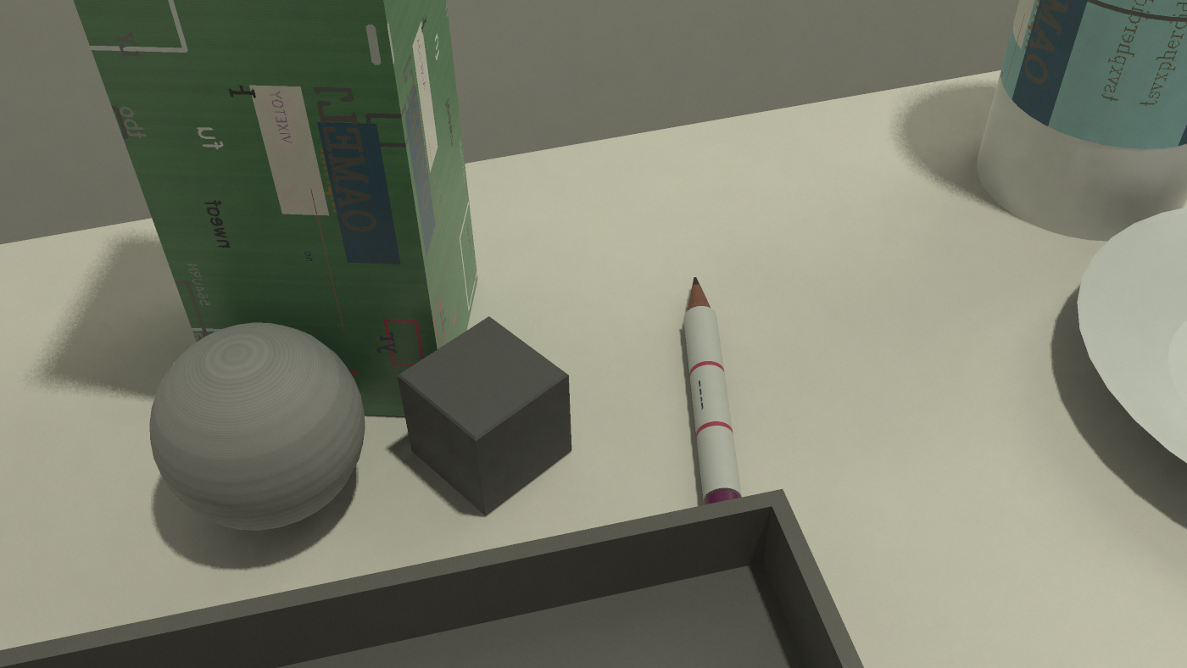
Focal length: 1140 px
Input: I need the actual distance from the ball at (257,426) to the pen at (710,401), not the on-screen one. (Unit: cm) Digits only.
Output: 13.2
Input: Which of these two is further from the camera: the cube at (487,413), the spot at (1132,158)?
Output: spot at (1132,158)
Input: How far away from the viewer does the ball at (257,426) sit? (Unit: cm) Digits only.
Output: 28.7
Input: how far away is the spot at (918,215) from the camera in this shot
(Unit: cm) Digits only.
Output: 42.2
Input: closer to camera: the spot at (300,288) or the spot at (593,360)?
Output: spot at (300,288)
